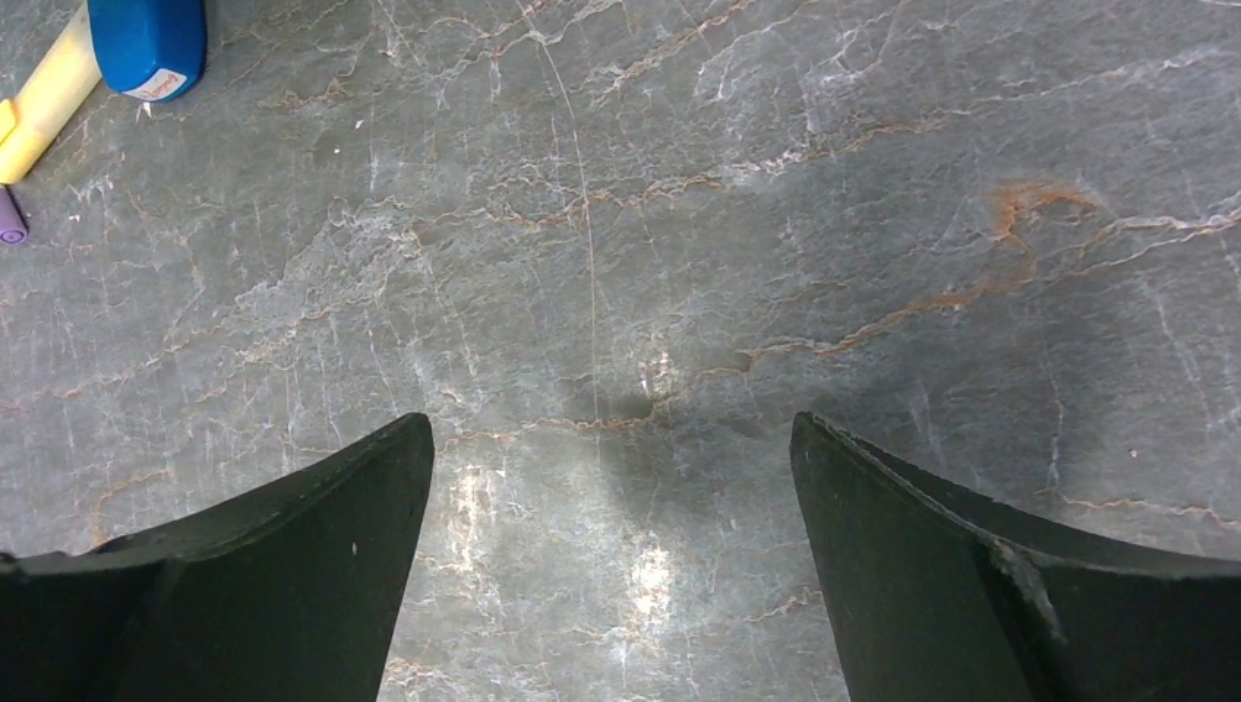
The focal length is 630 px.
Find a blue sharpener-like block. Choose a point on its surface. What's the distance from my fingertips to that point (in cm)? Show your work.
Where the fingertips would meet: pixel (610, 424), depth ≈ 15.0 cm
Blue sharpener-like block: pixel (148, 32), depth ≈ 23.9 cm
Forward = object depth − fingertip depth = 23.9 − 15.0 = 8.9 cm
Right of the fingertips ≈ -17.7 cm
Down from the fingertips ≈ -13.9 cm
Total distance = √(forward² + right² + down²) = √(8.9² + (-17.7)² + (-13.9)²) = 24.2 cm
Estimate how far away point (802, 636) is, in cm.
15.5
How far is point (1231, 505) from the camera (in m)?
0.120
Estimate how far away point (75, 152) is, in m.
0.300
